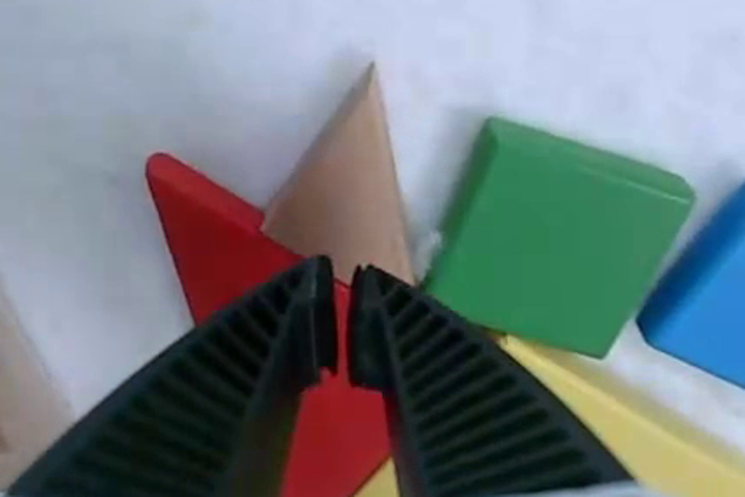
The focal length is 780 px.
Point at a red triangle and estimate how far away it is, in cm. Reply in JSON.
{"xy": [211, 248], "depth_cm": 13.9}
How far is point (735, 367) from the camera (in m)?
0.142
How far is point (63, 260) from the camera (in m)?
0.152
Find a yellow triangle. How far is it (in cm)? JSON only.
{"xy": [667, 464], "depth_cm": 15.2}
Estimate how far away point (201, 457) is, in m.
0.088
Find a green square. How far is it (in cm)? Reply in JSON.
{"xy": [553, 231], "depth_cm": 13.0}
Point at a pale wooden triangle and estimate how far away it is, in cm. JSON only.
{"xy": [346, 180], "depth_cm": 13.1}
